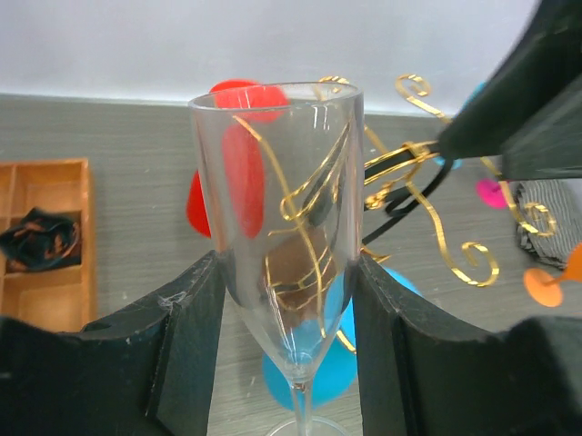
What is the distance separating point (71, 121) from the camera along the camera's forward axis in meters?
0.600

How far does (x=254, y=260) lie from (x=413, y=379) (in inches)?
2.13

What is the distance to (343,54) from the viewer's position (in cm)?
67.9

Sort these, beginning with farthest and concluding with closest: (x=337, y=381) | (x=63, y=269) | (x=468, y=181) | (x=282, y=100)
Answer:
(x=468, y=181) > (x=63, y=269) > (x=337, y=381) > (x=282, y=100)

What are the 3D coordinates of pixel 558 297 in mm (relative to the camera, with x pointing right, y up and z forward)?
(489, -142, 644)

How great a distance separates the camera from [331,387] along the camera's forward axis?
0.303 m

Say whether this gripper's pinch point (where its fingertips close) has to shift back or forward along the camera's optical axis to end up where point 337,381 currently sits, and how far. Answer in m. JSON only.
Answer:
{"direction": "forward", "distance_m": 0.151}

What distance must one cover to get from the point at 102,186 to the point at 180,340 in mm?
541

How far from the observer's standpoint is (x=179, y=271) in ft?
1.673

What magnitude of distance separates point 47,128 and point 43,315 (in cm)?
32.1

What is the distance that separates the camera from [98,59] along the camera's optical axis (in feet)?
1.944

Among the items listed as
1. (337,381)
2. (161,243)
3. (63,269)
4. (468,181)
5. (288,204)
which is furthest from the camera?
(468,181)

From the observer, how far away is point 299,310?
114 millimetres

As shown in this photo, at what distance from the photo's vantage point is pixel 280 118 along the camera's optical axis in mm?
86

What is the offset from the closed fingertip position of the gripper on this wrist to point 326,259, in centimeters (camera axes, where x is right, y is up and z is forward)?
(1.3, 0.5, -4.2)

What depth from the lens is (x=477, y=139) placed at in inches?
6.97

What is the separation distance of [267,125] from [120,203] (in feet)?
1.716

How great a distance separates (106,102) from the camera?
639 millimetres

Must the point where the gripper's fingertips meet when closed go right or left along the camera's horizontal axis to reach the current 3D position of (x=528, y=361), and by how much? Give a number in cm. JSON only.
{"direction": "right", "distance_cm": 3.0}

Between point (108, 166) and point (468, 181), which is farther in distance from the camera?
point (468, 181)

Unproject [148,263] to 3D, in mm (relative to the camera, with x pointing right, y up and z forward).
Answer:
(-203, -63, 505)

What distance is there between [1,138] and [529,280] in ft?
3.055

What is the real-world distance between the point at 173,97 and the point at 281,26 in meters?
0.243

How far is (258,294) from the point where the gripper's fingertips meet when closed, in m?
0.038

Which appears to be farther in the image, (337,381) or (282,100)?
(337,381)

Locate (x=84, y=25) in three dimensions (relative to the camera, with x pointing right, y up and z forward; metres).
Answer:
(-0.320, 0.300, 0.543)

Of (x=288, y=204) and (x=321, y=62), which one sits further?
(x=321, y=62)
